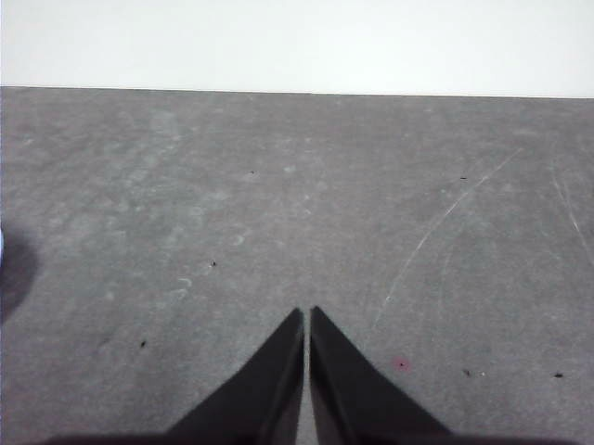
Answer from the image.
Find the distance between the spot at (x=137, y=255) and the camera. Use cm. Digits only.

33.1

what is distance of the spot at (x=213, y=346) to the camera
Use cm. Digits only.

25.7

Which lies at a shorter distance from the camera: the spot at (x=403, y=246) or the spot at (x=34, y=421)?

spot at (x=34, y=421)

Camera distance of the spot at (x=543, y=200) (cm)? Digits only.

40.5

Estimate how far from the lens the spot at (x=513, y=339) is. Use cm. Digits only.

26.3

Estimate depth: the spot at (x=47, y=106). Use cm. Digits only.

62.5

